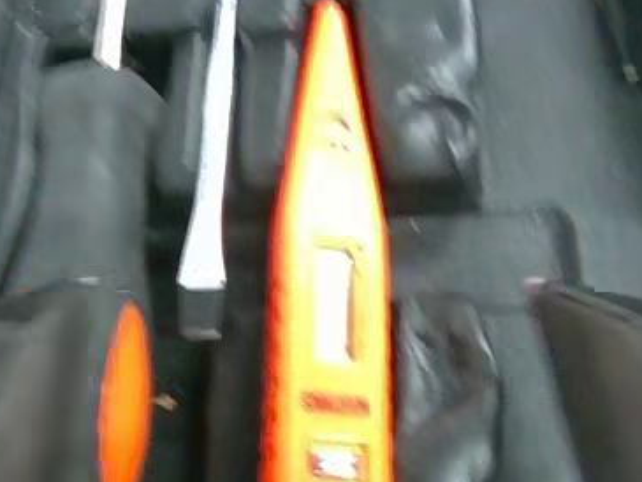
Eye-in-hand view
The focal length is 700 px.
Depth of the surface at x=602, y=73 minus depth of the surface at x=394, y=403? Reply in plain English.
The gap is 3.3 cm.

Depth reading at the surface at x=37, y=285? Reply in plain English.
About 10.1 cm.

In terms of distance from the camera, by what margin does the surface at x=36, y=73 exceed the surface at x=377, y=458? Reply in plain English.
Looks like 3.1 cm.

